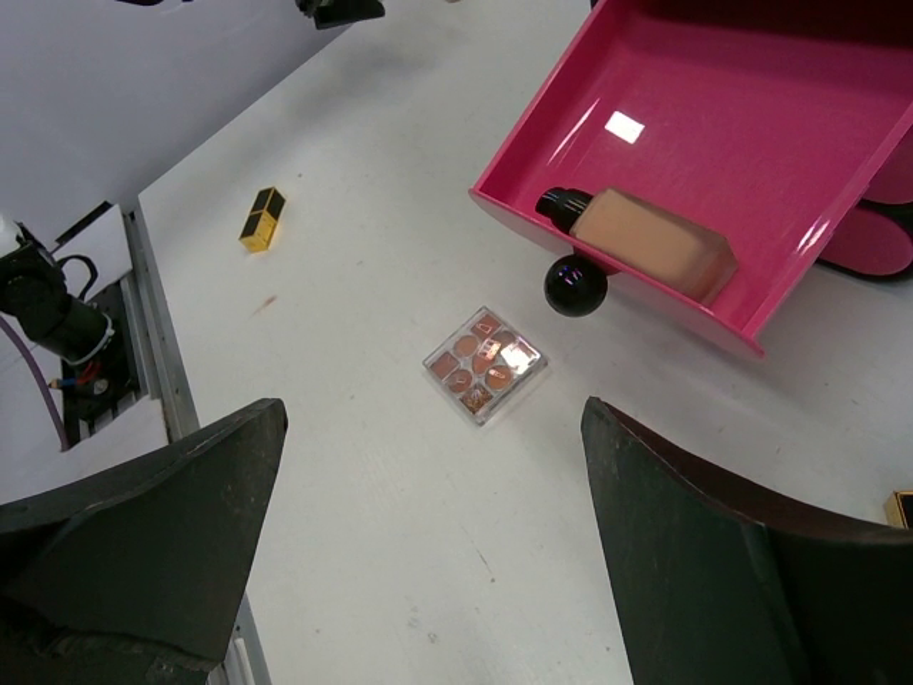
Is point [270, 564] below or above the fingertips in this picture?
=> below
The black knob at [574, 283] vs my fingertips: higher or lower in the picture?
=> higher
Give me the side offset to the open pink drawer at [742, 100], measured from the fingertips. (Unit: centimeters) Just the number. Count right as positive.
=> 14.6
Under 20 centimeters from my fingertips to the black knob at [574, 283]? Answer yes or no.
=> yes
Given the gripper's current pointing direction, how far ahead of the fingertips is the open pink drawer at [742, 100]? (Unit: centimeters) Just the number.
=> 18.7
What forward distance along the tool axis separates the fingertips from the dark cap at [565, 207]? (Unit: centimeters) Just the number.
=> 15.5
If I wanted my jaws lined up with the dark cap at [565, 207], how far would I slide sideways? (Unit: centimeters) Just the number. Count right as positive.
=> 6.1
